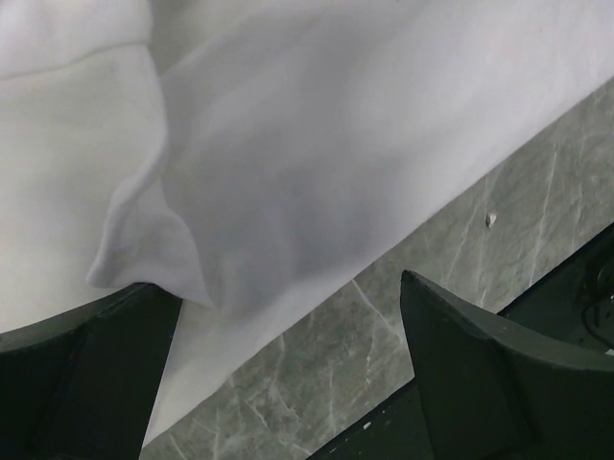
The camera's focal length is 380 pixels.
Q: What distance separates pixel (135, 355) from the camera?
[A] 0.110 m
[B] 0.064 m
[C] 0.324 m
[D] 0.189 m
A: A
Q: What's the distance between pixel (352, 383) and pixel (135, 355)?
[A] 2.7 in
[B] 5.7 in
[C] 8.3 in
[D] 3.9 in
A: B
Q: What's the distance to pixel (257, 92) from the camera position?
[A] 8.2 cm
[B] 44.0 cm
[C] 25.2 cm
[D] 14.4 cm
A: D
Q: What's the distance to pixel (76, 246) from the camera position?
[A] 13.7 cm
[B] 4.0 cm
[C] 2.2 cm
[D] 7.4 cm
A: A
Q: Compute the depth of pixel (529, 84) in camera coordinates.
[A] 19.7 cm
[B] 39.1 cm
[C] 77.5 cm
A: A
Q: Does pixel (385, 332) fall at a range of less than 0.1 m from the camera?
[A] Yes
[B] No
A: B
